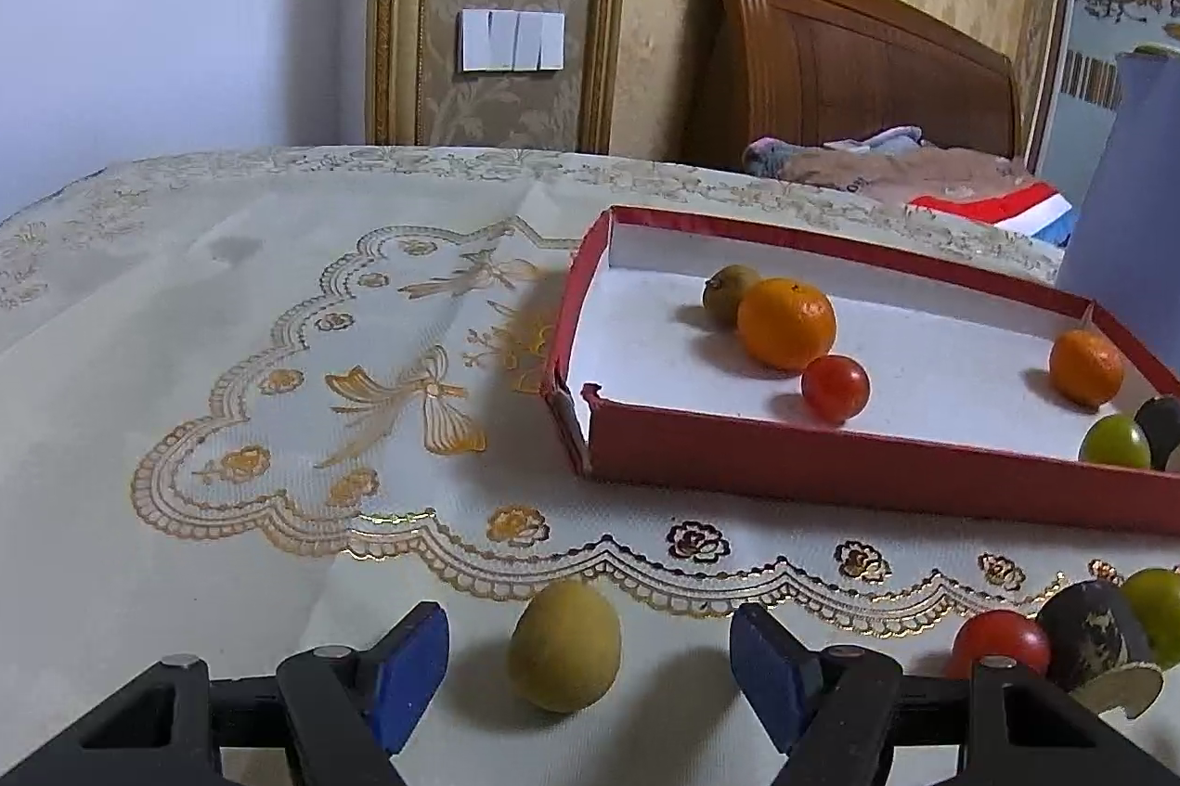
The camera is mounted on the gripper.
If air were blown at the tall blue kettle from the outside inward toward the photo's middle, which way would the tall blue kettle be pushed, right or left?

Left

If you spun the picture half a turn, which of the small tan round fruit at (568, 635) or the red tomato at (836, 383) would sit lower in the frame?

The red tomato

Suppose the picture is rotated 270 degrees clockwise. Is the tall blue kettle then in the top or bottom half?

Top

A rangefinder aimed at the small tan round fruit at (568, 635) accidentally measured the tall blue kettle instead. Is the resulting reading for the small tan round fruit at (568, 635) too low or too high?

Too high

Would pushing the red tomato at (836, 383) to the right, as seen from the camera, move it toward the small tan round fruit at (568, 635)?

No

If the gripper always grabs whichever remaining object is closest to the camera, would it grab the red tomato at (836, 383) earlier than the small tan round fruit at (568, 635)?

No

